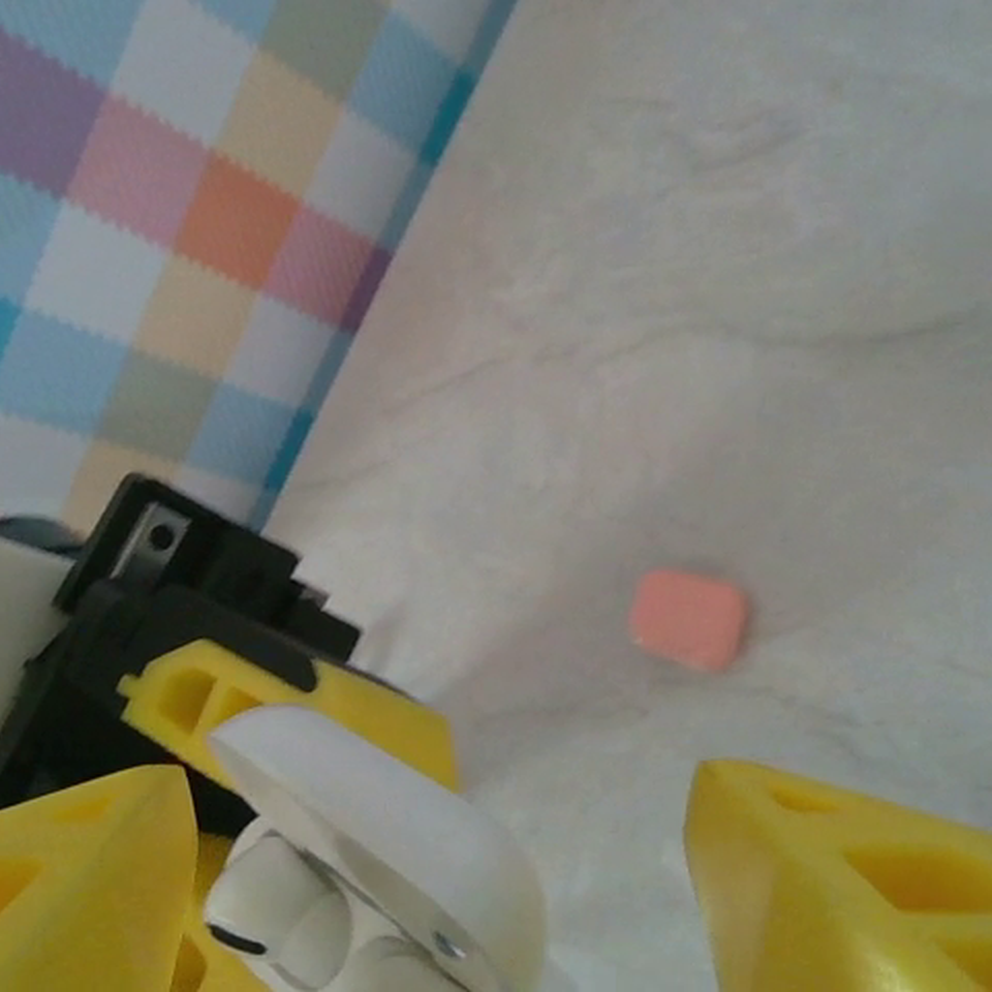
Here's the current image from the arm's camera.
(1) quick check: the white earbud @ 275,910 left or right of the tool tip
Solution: left
